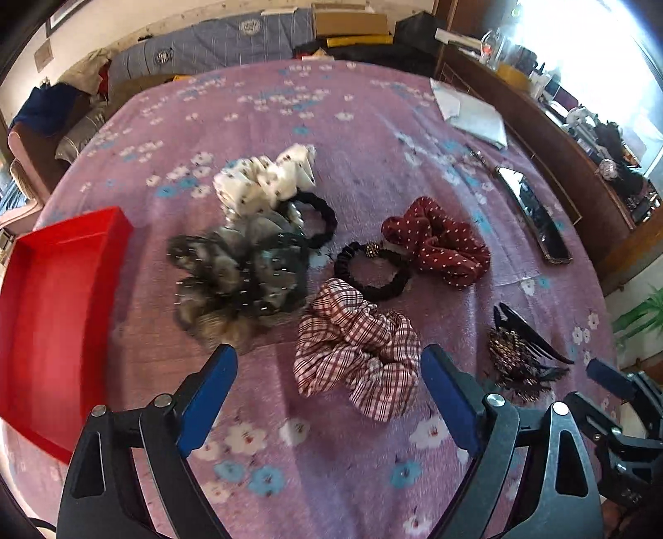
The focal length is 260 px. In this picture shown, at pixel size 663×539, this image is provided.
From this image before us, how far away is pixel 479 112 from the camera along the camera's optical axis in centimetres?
37.5

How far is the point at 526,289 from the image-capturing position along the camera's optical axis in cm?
21.0

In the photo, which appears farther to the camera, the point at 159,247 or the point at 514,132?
the point at 514,132

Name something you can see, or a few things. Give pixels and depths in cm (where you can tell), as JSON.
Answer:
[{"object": "dark red dotted scrunchie", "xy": [439, 249], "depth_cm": 18.5}, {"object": "red tray", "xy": [62, 299]}, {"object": "black velvet tie", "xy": [373, 270]}, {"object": "purple flowered blanket", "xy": [373, 104], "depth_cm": 34.4}, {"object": "checked scrunchie", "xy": [356, 357], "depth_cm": 14.0}]

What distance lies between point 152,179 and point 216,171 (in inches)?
3.52

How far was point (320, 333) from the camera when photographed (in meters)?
0.153

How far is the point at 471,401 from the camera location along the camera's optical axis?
67 mm

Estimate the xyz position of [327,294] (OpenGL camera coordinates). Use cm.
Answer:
(-0.2, -1.1, -16.4)

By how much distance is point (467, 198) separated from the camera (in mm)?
255

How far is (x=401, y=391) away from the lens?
0.133 m

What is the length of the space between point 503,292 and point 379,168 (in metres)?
0.185

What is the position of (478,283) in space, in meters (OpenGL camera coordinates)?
(0.135, -0.006, -0.203)

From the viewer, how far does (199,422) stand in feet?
0.223

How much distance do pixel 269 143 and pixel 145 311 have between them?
230mm

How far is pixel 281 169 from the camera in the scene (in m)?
0.181

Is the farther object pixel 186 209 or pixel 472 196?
pixel 472 196

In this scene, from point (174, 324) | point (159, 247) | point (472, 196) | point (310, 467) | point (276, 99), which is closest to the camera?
point (310, 467)

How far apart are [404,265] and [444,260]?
0.118 feet
